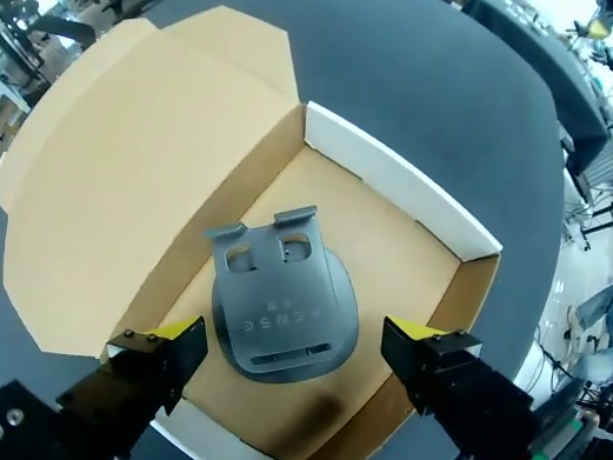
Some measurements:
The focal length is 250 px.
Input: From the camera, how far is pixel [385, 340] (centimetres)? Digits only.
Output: 10.3
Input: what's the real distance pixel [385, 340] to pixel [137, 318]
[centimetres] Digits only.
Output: 13.1
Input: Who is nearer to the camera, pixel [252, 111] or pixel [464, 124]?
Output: pixel [252, 111]
